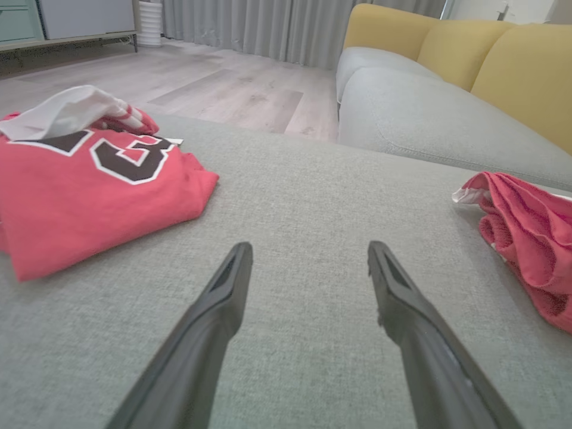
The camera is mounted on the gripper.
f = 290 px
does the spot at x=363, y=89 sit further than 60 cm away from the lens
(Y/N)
Y
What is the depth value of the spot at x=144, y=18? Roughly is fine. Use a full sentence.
The depth of the spot at x=144, y=18 is 265 cm.
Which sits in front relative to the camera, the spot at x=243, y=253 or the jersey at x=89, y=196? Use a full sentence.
Of the spot at x=243, y=253 and the jersey at x=89, y=196, the camera is closer to the spot at x=243, y=253.
